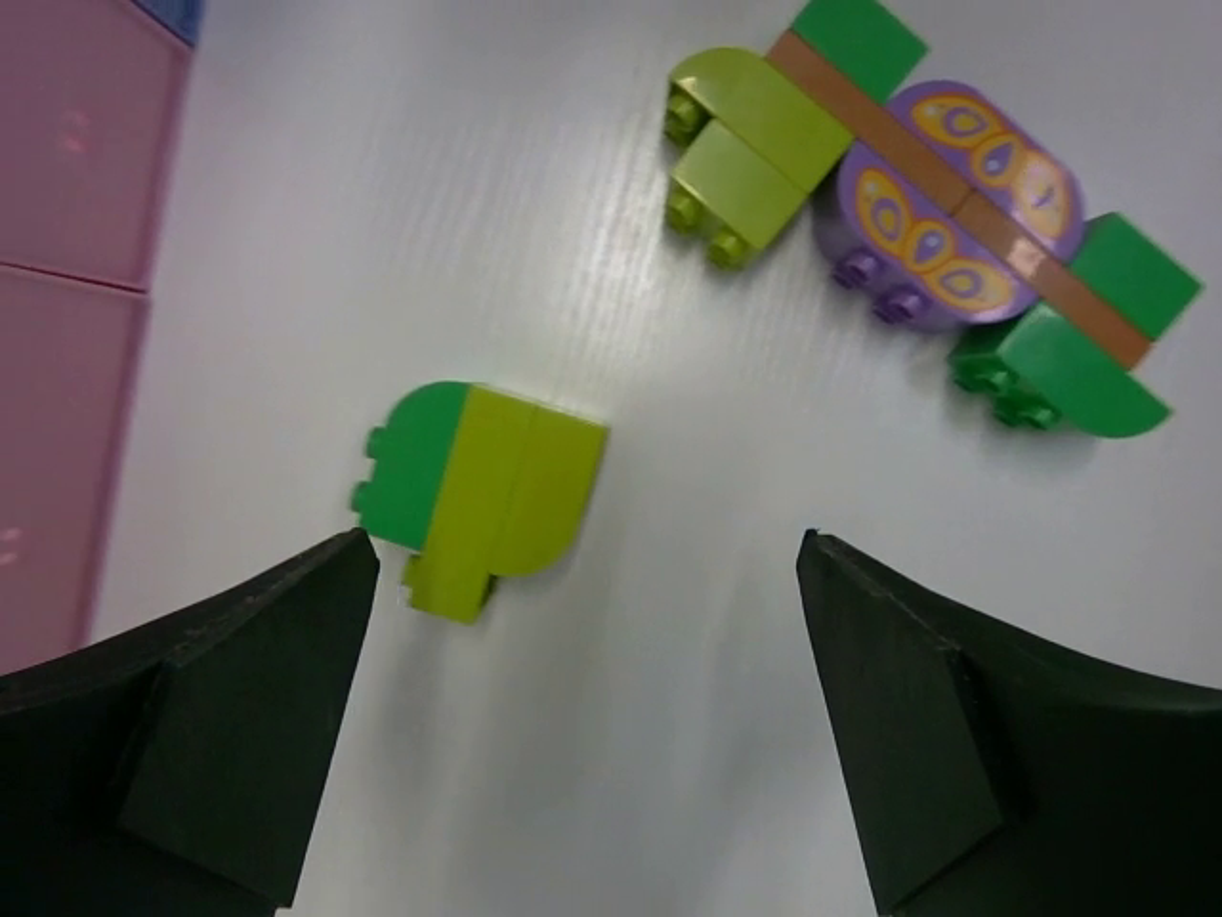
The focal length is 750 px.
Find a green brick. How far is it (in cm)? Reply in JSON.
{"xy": [1121, 266], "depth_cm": 19.3}
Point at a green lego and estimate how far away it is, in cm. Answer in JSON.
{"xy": [409, 449], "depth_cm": 20.1}
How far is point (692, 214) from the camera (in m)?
0.198
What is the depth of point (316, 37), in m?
0.220
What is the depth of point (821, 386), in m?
0.226
